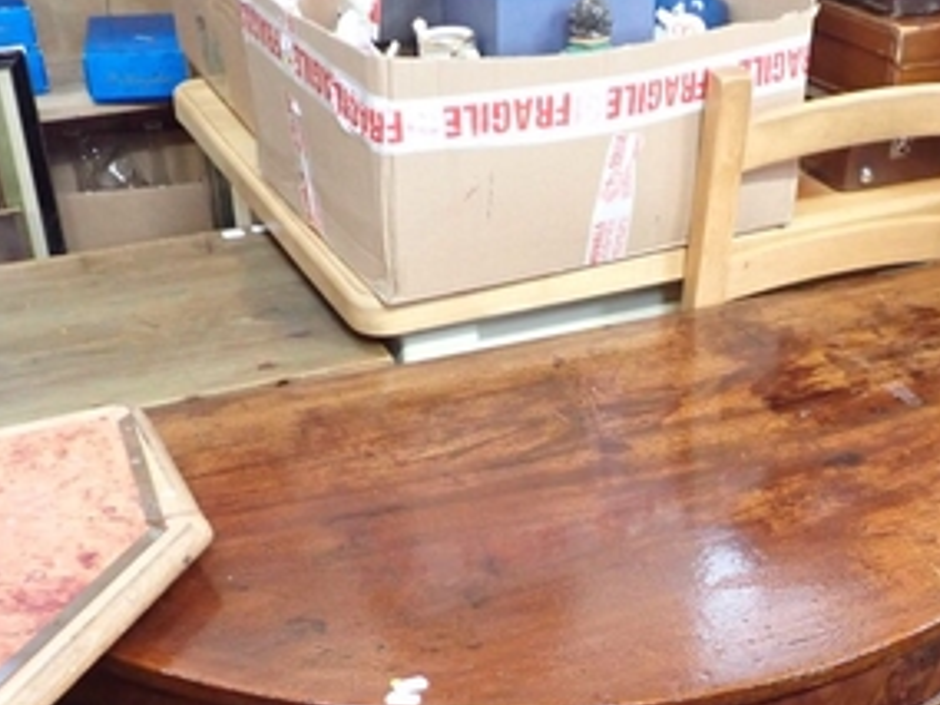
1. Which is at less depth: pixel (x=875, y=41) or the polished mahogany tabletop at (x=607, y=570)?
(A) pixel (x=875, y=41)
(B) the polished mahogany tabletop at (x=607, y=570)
B
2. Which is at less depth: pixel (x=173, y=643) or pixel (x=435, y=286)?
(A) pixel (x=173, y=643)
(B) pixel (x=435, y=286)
A
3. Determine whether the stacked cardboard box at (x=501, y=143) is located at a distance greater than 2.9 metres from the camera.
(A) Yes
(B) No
B
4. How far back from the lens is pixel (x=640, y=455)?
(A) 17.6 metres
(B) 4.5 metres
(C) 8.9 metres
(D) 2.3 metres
D
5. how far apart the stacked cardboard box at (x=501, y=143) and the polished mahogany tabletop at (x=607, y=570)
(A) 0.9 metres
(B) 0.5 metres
B
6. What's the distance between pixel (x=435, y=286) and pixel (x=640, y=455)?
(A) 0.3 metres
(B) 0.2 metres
A
